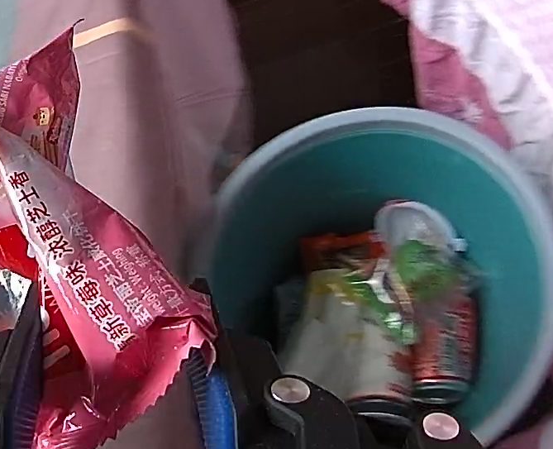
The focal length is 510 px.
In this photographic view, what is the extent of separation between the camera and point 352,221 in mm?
426

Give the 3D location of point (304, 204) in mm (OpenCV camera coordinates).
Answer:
(22, -15, 393)

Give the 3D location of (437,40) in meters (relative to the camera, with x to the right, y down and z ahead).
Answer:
(0.188, -0.190, 0.516)

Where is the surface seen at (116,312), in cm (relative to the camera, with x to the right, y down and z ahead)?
(-2.9, 1.7, 8.9)

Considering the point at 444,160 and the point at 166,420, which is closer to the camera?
the point at 166,420

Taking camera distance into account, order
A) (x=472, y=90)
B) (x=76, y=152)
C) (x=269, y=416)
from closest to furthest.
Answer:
(x=269, y=416)
(x=76, y=152)
(x=472, y=90)

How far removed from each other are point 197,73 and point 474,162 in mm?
288

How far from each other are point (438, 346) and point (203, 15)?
1.306 ft

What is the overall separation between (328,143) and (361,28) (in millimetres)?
737

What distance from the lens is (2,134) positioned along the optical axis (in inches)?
3.60

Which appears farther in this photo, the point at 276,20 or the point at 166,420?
the point at 276,20

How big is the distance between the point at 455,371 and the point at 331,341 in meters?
0.10

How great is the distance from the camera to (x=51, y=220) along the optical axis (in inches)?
3.57

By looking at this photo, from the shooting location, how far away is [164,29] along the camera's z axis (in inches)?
17.22

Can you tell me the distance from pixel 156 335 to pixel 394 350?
302mm

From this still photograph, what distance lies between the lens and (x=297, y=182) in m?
0.37

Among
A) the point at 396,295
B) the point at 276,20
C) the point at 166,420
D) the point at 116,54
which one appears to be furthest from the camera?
the point at 276,20

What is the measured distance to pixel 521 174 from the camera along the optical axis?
302mm

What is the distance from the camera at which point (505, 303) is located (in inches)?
13.83

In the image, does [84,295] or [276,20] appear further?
[276,20]

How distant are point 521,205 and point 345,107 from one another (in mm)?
659

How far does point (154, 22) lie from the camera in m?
0.42

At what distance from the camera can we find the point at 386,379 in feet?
1.14
